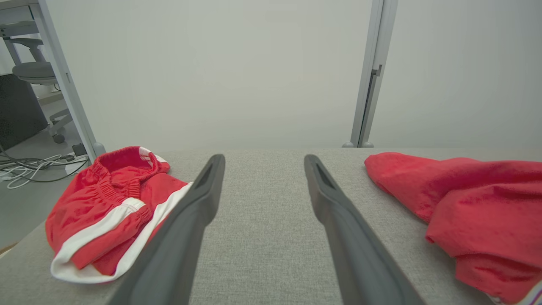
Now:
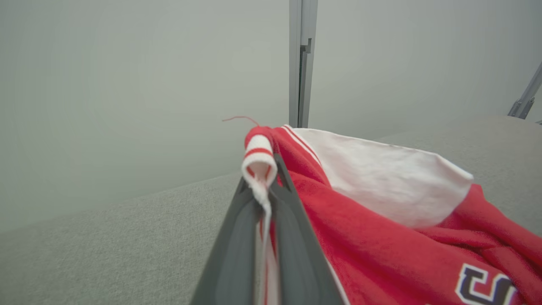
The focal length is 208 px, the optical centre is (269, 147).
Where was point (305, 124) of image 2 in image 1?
[366, 135]
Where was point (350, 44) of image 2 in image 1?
[416, 72]
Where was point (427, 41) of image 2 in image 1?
[495, 77]
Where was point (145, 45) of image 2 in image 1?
[261, 59]
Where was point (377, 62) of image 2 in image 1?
[441, 90]
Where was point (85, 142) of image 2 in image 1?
[206, 117]
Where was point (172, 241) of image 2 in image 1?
[269, 165]
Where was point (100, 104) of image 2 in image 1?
[223, 93]
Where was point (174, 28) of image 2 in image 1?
[282, 50]
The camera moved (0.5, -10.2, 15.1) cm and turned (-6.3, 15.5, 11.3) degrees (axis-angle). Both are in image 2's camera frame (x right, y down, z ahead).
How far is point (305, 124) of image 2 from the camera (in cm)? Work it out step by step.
In image 1: (366, 135)
Lens distortion: small
Corrected for the turn = (366, 135) rotated by (6.3, -15.5, -11.3) degrees = (299, 101)
Parallax in y = 101 - 124 = -23 px
Pixels from centre = 101 - 147 = -46 px
Depth = (focal length * move down - pixels from centre * move ahead) / parallax = (208 * (-10.2) - (-46) * 15.1) / (-23) = (-2121.6 - (-694.6)) / (-23) = -1427 / (-23) = 62.0 cm
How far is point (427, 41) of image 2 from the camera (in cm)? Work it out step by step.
In image 1: (495, 77)
Lens distortion: too large to triangulate
Estimated depth: about 55.8 cm
